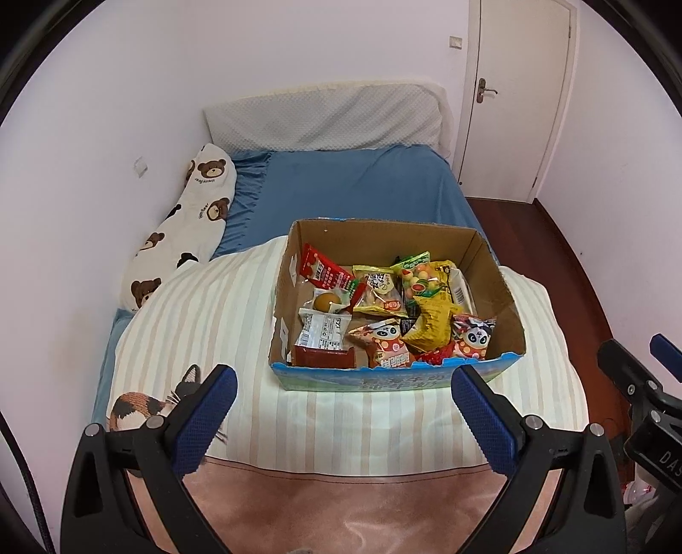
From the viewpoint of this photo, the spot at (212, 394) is 0.09m away.
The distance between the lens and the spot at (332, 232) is 0.44m.
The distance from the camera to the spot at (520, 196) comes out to 1.79m.
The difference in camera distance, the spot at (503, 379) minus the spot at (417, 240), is -0.09m.
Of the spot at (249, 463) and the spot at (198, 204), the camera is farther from the spot at (198, 204).
